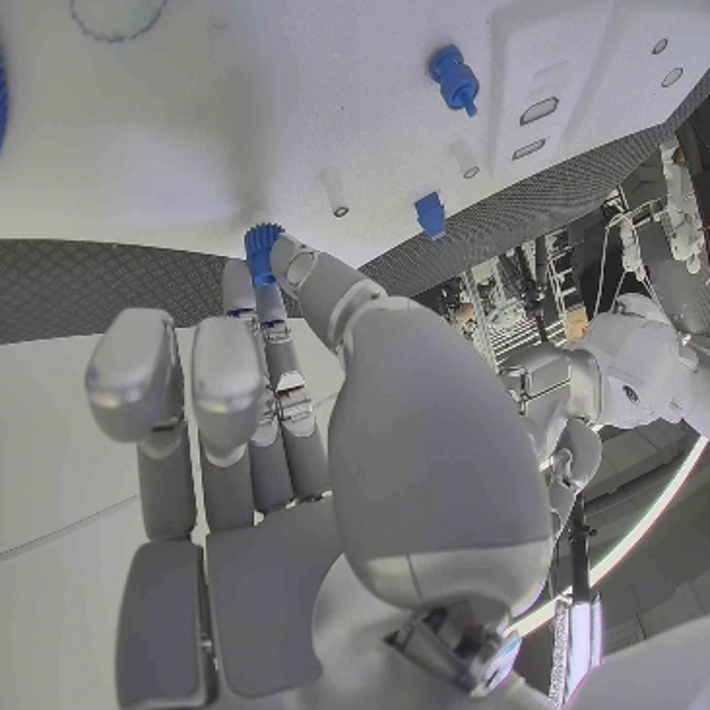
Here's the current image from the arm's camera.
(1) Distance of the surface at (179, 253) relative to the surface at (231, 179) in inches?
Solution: Just about 2.4 in.
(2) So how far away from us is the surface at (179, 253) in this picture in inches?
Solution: Close to 4.9 in.
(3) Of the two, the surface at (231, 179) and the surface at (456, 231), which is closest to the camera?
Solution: It looks like the surface at (231, 179) is nearer.
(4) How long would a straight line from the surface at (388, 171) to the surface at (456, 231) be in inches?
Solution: Approximately 7.2 in.
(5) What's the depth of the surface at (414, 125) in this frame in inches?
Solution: That's 4.0 in.
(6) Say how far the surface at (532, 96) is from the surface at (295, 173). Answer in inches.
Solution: Estimated: 4.8 in.
